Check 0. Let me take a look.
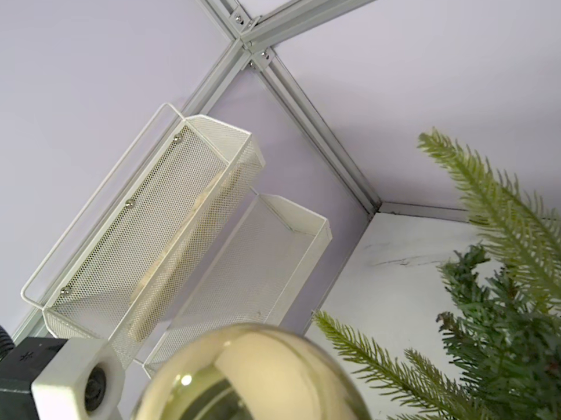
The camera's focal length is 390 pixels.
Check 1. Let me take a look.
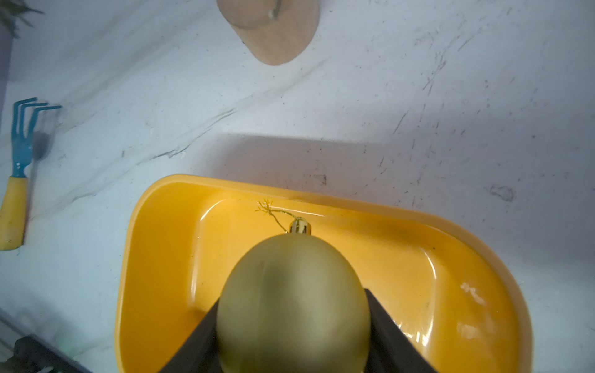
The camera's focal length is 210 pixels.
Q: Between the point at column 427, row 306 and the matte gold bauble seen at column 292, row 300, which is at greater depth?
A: The point at column 427, row 306 is further.
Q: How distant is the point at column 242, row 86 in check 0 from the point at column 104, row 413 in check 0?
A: Looks like 22.1 inches.
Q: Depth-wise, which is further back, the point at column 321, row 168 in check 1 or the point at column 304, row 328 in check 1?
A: The point at column 321, row 168 in check 1 is deeper.
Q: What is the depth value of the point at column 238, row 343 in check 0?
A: Looks like 3.0 inches.
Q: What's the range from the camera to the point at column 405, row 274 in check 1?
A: 6.2 inches, roughly.
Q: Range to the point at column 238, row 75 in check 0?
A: The point at column 238, row 75 in check 0 sits about 25.5 inches away.
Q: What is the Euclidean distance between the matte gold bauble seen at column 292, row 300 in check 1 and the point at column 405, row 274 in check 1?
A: Estimated: 5.0 inches.
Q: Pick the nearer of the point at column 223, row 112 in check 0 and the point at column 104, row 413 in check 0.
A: The nearer one is the point at column 104, row 413 in check 0.
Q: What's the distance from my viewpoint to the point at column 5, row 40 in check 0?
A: The camera is 18.4 inches from the point at column 5, row 40 in check 0.
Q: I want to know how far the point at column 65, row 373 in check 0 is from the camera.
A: Looks like 5.8 inches.
